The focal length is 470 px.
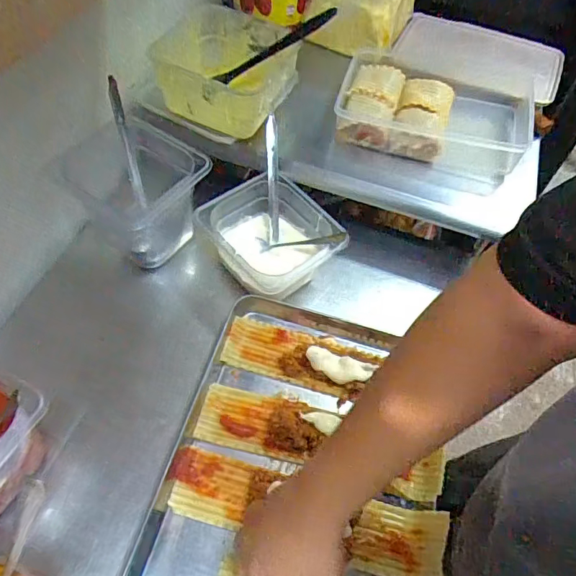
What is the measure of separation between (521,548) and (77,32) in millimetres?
774

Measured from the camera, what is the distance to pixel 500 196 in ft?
2.40

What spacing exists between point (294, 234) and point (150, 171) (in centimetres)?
23.2

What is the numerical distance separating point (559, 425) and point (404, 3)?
72.9cm

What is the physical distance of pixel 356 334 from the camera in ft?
2.26

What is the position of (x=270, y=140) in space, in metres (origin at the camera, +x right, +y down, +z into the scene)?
(-0.026, -0.219, 0.700)

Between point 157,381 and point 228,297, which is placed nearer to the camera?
point 157,381

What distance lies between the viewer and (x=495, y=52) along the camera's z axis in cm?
83.3

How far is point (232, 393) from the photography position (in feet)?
2.00

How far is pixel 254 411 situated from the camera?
0.60 metres

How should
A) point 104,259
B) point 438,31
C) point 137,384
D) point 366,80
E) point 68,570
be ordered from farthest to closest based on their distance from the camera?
point 438,31
point 366,80
point 104,259
point 137,384
point 68,570

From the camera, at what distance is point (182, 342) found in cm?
65.0

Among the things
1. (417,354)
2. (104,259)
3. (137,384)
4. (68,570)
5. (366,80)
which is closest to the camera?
(417,354)

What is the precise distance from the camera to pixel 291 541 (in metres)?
0.43

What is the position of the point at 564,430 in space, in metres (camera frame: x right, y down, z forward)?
(0.169, 0.087, 0.289)

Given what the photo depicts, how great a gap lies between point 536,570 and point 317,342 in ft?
1.37

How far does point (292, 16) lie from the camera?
0.84 metres

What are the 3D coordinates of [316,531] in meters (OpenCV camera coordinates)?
(0.025, 0.218, 0.423)

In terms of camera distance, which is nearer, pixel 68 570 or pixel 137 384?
pixel 68 570

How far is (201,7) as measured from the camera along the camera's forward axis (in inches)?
27.01

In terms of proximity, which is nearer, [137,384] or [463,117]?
[137,384]

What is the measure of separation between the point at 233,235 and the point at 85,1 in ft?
1.22

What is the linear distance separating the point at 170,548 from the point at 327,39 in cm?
80.1
